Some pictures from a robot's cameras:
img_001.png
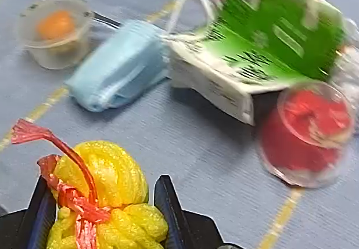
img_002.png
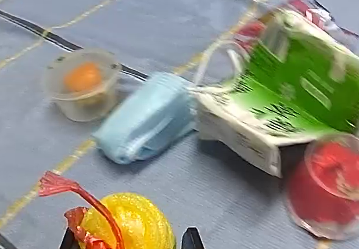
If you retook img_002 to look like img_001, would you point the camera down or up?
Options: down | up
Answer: down
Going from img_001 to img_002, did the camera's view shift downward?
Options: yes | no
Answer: no
